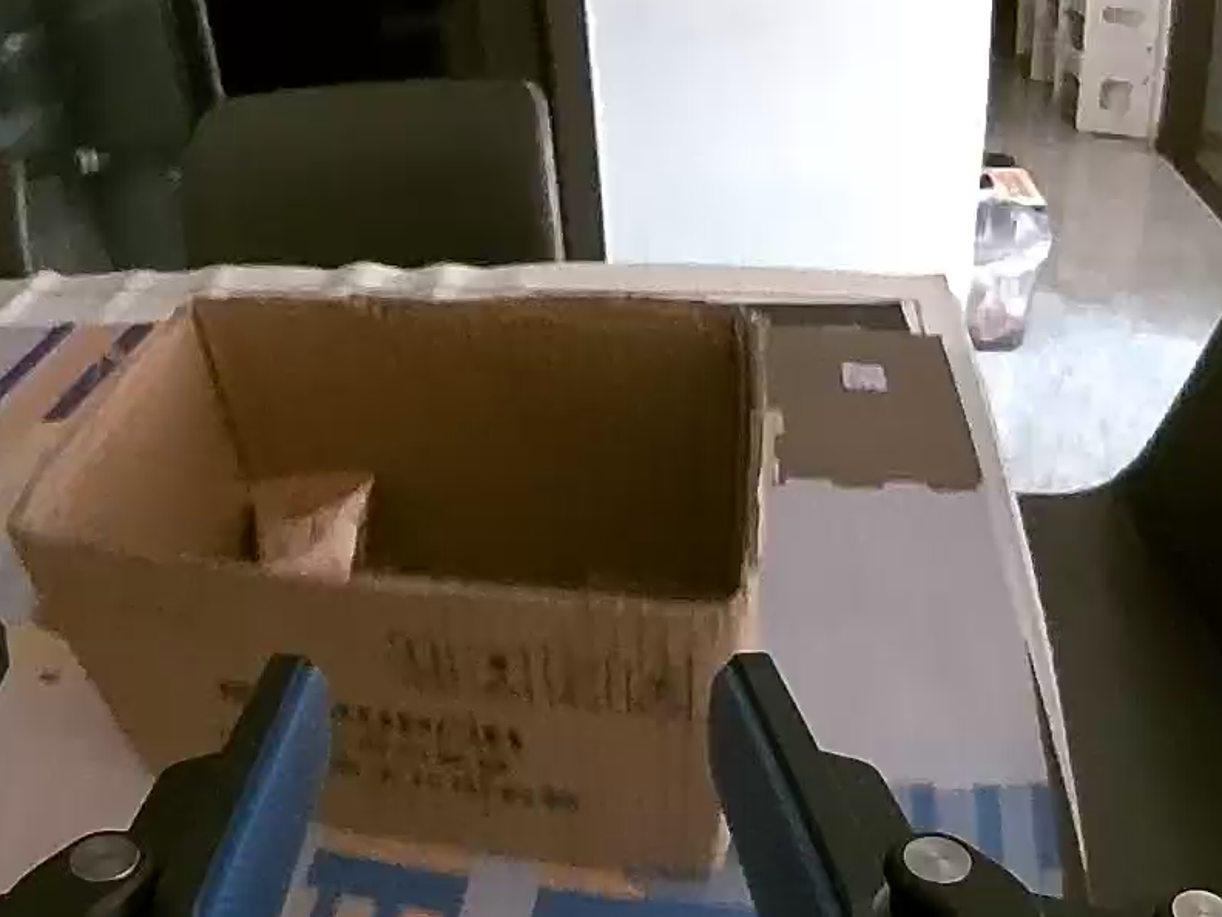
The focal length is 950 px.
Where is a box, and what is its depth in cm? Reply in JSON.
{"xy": [534, 621], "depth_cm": 23.0}
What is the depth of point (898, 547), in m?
0.428
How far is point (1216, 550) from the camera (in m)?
0.579
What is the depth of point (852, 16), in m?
1.201
